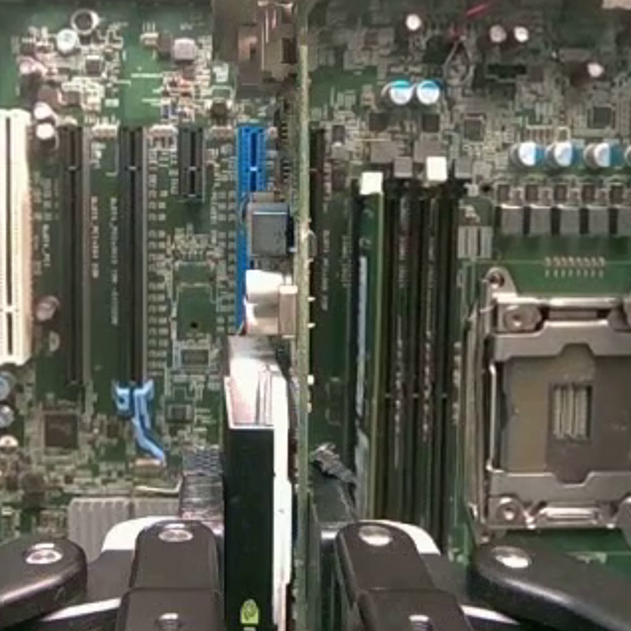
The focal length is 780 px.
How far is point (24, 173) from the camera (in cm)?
26.5
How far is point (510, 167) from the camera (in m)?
0.274
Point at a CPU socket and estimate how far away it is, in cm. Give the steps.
Position in the image: (568, 372)
Edges: (568, 525), (571, 295)
Span in pixels = sqrt((571 - 568)**2 + (525 - 295)**2) = 230 px
True span ~ 8.3 cm
Distance from the camera = focal length * true span / span in pixels = 780 * 8.3 / 230 = 28.1 cm
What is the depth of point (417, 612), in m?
0.086
